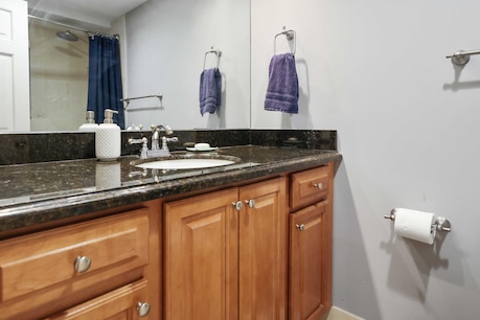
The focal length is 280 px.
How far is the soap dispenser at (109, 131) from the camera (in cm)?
108.8
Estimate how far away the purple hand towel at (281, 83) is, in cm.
157.9
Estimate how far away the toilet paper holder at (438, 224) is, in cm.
112.4
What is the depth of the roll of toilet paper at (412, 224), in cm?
113.4
